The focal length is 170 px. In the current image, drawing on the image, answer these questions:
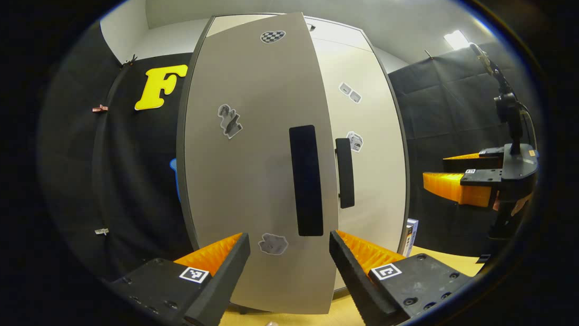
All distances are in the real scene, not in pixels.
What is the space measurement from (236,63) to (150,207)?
77.7cm

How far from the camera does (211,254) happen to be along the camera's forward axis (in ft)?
0.320

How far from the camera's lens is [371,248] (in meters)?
0.101

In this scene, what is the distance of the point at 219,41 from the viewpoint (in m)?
0.259

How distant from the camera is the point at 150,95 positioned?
0.573 m

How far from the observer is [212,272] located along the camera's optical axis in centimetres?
7.4

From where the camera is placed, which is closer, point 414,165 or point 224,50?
point 224,50

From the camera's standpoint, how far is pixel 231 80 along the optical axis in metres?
0.242

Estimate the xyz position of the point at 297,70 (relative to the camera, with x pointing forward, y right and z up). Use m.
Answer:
(0.216, 0.013, 0.155)

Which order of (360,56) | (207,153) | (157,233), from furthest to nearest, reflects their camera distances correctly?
(157,233) > (360,56) > (207,153)

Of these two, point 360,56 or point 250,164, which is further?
point 360,56

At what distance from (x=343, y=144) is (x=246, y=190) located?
0.549 ft

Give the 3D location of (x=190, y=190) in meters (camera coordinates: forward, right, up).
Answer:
(0.254, -0.171, -0.056)

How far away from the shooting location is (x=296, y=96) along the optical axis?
0.216m

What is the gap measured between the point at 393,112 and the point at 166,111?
0.921 metres

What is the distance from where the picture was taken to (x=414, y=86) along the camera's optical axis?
0.827 meters

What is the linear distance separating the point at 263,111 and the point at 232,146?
0.247 feet

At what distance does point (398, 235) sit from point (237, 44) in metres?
0.641

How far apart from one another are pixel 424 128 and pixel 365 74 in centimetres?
81.4

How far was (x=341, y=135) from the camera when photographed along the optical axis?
314 millimetres

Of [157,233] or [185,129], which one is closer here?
[185,129]

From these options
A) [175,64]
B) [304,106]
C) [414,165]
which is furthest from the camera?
[414,165]

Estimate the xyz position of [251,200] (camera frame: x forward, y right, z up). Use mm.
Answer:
(230, -54, -60)
